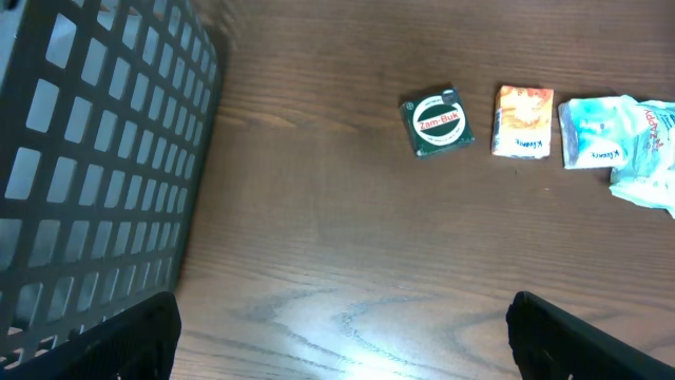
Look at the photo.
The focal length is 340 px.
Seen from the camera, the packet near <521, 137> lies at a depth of 36.2 centimetres.
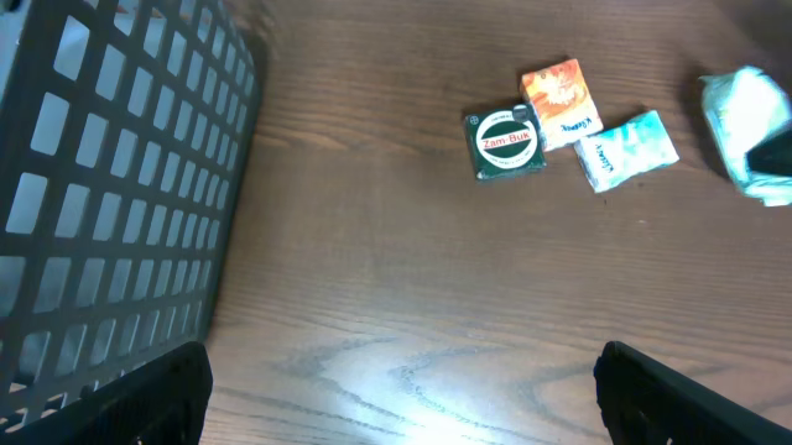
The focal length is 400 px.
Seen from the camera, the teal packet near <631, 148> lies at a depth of 35.4 centimetres.
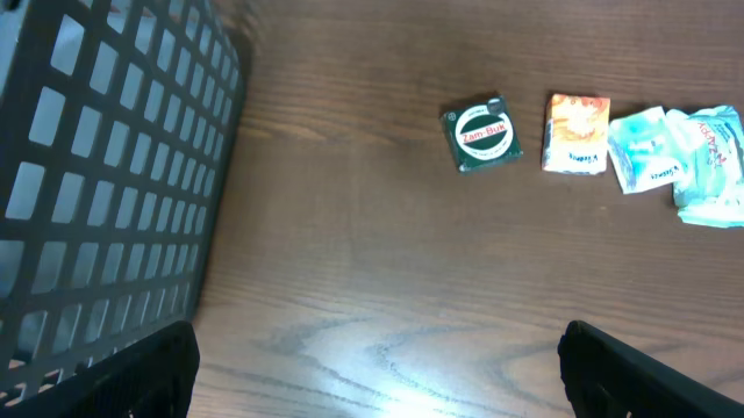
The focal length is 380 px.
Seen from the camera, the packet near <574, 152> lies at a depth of 36.1 centimetres.
